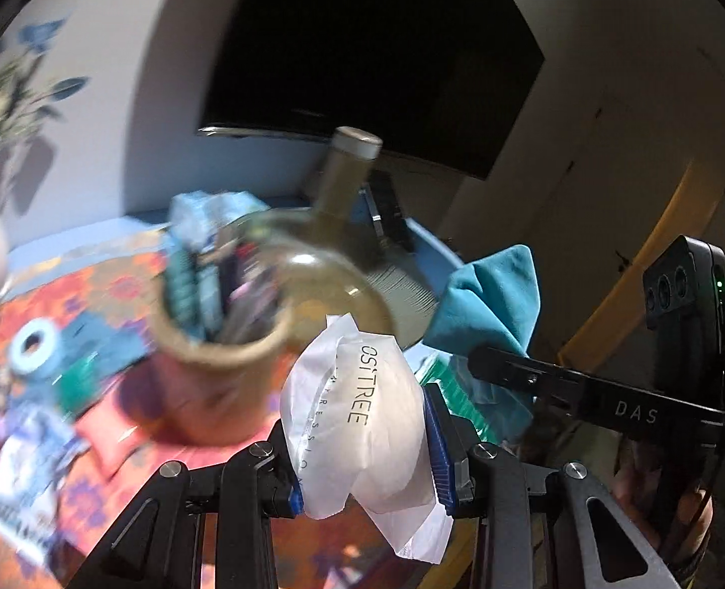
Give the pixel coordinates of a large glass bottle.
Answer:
(325, 258)

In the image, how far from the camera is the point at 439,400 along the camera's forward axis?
0.10m

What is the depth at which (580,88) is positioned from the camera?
1217mm

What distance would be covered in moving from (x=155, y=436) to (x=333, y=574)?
17.6cm

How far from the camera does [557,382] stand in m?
0.12

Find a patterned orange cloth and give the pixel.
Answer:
(99, 298)

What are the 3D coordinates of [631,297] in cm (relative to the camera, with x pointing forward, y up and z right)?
(158.7, 1.3, 192.0)

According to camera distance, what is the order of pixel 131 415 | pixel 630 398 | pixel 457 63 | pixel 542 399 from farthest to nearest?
1. pixel 457 63
2. pixel 131 415
3. pixel 542 399
4. pixel 630 398

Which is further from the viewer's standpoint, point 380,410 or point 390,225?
point 390,225

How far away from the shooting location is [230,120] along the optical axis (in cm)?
33.8

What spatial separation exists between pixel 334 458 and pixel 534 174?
2.02 metres

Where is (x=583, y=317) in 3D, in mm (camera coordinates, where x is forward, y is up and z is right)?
(1976, -158, 1735)

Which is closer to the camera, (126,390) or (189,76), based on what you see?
(126,390)

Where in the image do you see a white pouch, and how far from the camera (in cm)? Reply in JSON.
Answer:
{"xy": [360, 429], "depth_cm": 8.6}

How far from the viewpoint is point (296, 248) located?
45.2 centimetres

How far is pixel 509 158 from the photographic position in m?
1.30

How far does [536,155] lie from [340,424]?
1.90 metres

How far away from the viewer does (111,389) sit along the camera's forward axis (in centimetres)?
19.8

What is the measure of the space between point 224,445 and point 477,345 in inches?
7.80

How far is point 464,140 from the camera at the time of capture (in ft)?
2.43

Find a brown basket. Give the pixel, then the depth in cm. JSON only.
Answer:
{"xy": [214, 348], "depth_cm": 14.9}
